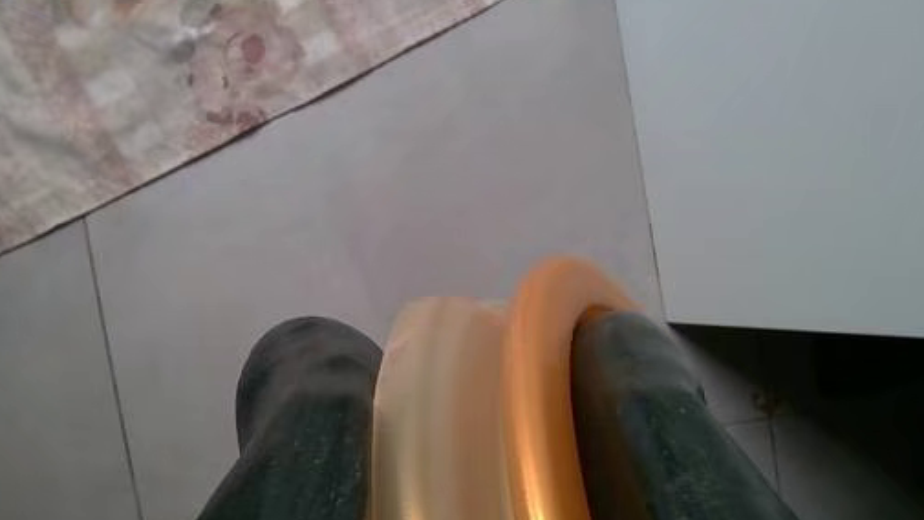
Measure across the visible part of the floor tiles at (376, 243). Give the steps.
Physical size ≈ 50.5 cm
Endpoints: (113, 361), (632, 130)
Size in the image = √((632 − 113)² + (361 − 130)²) = 568 px
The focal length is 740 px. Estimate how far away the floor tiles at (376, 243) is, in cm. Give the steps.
Depth = focal length × physical size ÷ size in the image = 740 × 50.5 ÷ 568 = 65.8 cm
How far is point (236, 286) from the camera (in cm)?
64.8
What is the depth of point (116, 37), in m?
0.627
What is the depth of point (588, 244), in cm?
67.2
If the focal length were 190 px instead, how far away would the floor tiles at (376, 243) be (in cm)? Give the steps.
Depth = focal length × physical size ÷ size in the image = 190 × 50.5 ÷ 568 = 16.9 cm
